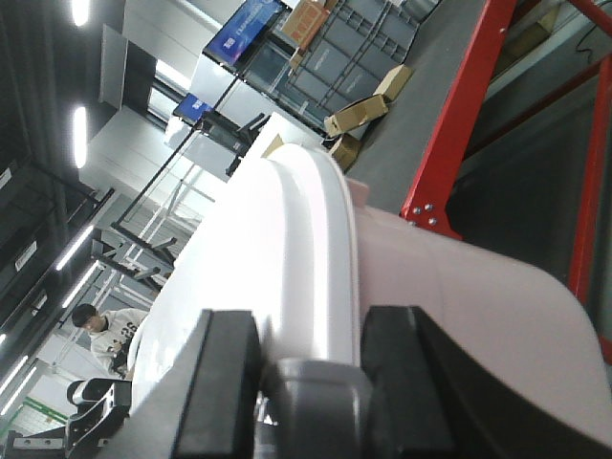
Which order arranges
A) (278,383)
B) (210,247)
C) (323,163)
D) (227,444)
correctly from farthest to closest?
(210,247), (323,163), (278,383), (227,444)

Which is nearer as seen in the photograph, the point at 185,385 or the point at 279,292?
the point at 185,385

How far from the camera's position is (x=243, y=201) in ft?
0.626

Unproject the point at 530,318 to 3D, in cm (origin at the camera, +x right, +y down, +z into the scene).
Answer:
(8.5, 4.0, 17.9)

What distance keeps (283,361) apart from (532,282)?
0.445 feet

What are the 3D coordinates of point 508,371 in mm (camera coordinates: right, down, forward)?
(68, 53, 160)

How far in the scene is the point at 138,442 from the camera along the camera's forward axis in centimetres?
7.1

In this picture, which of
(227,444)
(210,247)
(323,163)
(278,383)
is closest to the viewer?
(227,444)

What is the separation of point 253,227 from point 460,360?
0.307 feet

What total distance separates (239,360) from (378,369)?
26 millimetres

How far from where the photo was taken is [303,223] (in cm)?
13.5

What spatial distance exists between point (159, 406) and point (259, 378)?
1.09 inches

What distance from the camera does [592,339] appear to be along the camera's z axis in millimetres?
189

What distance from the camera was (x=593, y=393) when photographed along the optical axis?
0.177 m

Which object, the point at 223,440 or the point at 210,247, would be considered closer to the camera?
the point at 223,440

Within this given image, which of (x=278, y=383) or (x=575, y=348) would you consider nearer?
(x=278, y=383)

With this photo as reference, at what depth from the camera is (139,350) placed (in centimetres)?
26.5

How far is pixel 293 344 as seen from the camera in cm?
11.0

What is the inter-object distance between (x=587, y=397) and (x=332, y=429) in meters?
0.131

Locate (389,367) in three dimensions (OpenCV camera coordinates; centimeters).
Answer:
(1.5, 2.8, 8.5)

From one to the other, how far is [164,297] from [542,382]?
0.184m

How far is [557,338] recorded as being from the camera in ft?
0.596

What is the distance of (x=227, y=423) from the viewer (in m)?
0.073
